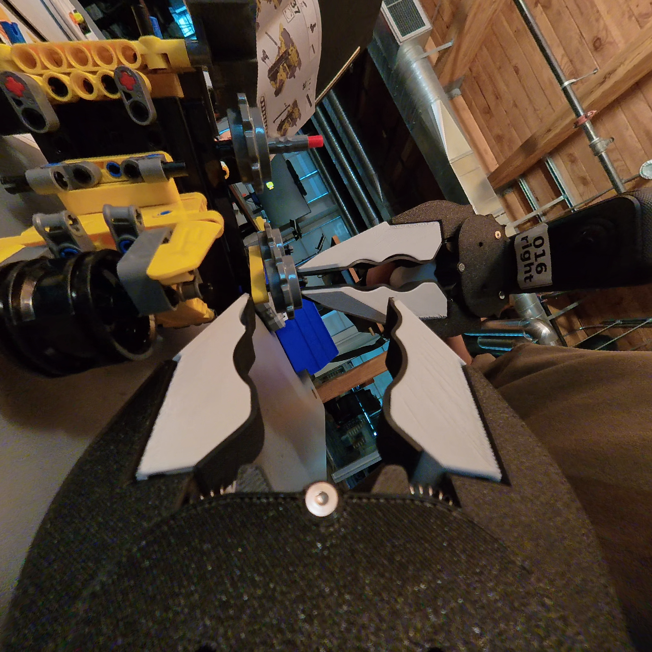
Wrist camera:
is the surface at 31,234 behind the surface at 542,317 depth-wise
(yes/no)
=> no
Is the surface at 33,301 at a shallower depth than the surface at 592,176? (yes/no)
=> yes
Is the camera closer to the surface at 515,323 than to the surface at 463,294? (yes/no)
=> no
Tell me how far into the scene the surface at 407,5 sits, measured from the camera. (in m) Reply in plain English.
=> 2.4 m from the camera.
